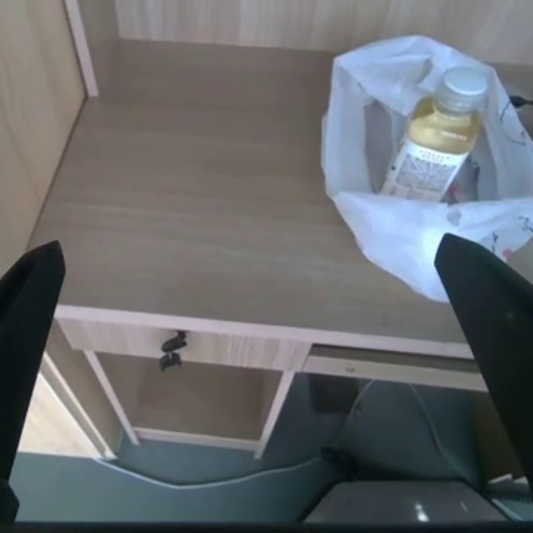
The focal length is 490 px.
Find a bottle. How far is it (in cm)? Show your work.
Pixel: (444, 126)
Opposite edges: (409, 123), (472, 149)
Size in pixels = √((472 - 409)² + (149 - 123)²) = 68 px
Real size ≈ 6.0 cm
Distance from the camera = focal length × real size / size in pixels = 490 × 6.0 / 68 = 43.2 cm
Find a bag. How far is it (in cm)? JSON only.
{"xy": [396, 228], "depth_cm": 44.8}
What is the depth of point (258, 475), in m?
1.090
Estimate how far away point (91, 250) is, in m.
0.535
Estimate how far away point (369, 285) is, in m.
0.515
